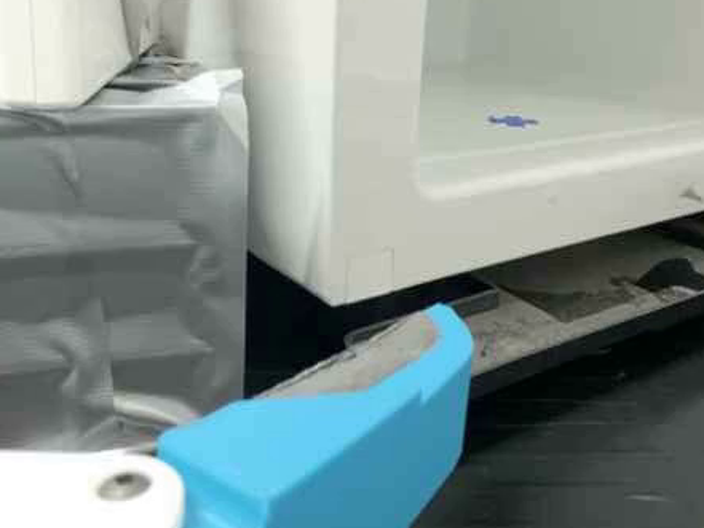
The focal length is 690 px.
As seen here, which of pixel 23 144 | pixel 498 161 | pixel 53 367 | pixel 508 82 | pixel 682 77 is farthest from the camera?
pixel 508 82

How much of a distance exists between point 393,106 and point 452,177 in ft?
0.149

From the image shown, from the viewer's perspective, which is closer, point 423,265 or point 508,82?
point 423,265

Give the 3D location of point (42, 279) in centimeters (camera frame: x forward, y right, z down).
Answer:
(19.5, -8.6, 0.4)

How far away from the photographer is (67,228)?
0.191 m

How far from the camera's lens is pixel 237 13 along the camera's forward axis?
0.242 meters

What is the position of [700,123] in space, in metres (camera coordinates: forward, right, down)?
(0.370, 0.185, -0.075)

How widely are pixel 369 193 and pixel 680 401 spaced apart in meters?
0.136

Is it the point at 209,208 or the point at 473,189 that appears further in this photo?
the point at 473,189

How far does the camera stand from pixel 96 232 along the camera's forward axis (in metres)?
0.193

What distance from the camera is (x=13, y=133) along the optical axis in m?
0.178

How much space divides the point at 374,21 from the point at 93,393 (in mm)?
140

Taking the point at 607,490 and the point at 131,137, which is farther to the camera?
the point at 607,490

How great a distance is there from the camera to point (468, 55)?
55.2cm

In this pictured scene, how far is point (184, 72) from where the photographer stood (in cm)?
22.0

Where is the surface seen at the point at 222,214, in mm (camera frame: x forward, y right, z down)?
(200, -37, -14)

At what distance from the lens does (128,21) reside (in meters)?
0.233

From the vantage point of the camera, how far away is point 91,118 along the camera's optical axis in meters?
0.181

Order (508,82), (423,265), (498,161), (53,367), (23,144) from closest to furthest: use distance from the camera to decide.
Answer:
(23,144) < (53,367) < (423,265) < (498,161) < (508,82)

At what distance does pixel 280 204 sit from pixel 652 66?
29.5 cm

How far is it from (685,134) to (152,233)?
0.269m

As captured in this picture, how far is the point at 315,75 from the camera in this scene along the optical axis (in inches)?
8.17

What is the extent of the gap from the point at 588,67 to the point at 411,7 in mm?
294
